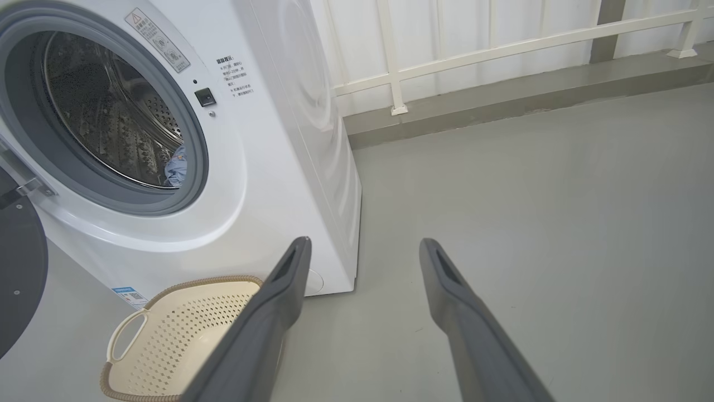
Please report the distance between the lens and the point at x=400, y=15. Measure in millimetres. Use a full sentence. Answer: Relative to the camera, the point at x=400, y=15 sits at a depth of 1002 millimeters.
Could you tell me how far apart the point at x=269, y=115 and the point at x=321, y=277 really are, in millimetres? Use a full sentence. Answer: The distance from the point at x=269, y=115 to the point at x=321, y=277 is 329 millimeters.
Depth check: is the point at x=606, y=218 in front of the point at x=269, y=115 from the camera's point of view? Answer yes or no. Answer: No
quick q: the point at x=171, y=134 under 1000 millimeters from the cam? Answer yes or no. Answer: Yes
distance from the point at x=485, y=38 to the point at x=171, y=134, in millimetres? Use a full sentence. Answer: Going straight from the point at x=485, y=38 to the point at x=171, y=134 covers 1137 millimeters.
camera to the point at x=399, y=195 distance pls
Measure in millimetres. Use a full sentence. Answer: Looking through the camera, the point at x=399, y=195 is about 846 millimeters away.
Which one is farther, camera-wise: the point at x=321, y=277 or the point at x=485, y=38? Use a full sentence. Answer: Given the point at x=321, y=277 and the point at x=485, y=38, the farther one from the lens is the point at x=485, y=38.
